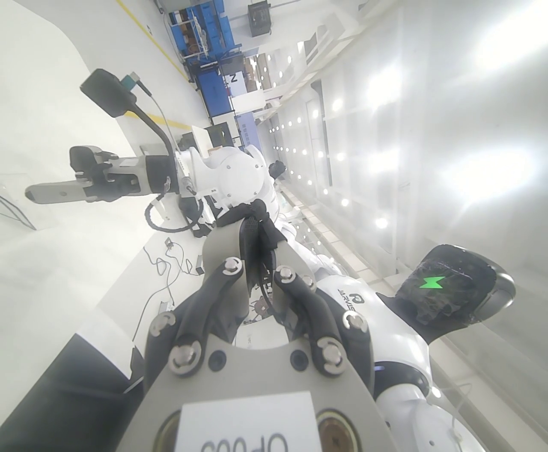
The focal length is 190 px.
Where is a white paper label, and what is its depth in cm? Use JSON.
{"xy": [280, 423], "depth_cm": 4.9}
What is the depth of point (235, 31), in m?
4.841
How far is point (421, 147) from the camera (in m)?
3.672
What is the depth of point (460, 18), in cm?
279.2
